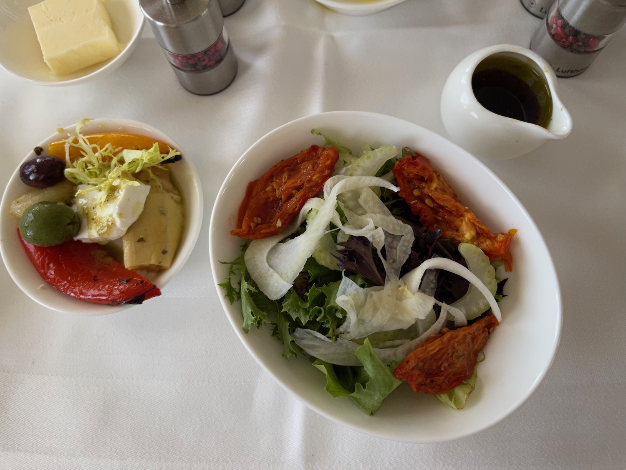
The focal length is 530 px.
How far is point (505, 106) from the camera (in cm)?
25.7
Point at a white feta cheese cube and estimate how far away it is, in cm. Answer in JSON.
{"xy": [108, 211], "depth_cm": 24.7}
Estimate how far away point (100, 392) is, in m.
0.266
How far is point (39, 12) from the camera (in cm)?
28.2
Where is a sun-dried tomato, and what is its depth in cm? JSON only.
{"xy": [446, 207], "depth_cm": 22.9}
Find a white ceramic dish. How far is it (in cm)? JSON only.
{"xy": [519, 307], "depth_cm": 21.9}
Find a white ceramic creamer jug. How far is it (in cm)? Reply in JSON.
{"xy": [493, 124], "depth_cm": 23.5}
